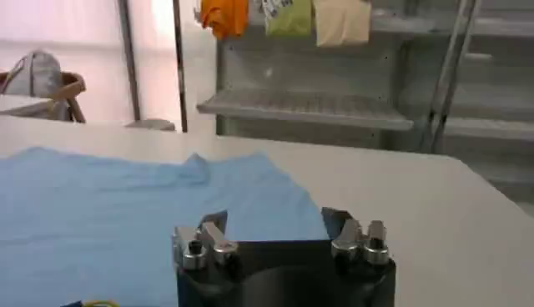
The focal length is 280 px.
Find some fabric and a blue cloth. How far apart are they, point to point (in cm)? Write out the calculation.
Fabric: at (342, 15), depth ≈ 98.9 cm
Blue cloth: at (92, 210), depth ≈ 36.6 cm
Gap in the image plane ≈ 76.8 cm
Depth gap = 98.9 - 36.6 = 62.3 cm
Straight-line distance = sqrt(gap in the image plane^2 + depth gap^2) = sqrt(76.8^2 + 62.3^2) = 98.9 cm
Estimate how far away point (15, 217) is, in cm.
34.6
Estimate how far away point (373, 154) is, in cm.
59.1
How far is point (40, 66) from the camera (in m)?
1.50
